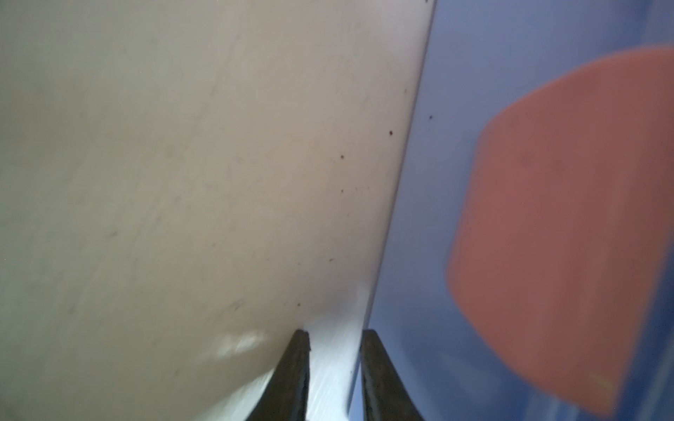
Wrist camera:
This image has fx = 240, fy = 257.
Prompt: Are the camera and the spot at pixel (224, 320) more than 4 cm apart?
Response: Yes.

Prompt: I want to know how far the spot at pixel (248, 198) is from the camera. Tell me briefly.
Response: Estimated at 7.3 cm.

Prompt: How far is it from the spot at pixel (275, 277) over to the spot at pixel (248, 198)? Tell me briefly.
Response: Somewhere around 2.9 cm.

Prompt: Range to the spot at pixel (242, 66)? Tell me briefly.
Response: It's roughly 6.5 cm from the lens.

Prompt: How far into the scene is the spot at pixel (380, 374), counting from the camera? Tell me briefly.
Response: About 6.9 cm from the camera.

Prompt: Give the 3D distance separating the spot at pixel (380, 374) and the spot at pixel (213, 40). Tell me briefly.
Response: They're about 9.7 cm apart.

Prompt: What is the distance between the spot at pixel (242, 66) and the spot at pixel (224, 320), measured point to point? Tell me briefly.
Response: They're about 7.3 cm apart.

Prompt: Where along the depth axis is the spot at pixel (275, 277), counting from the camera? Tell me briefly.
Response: Looks like 8.4 cm.

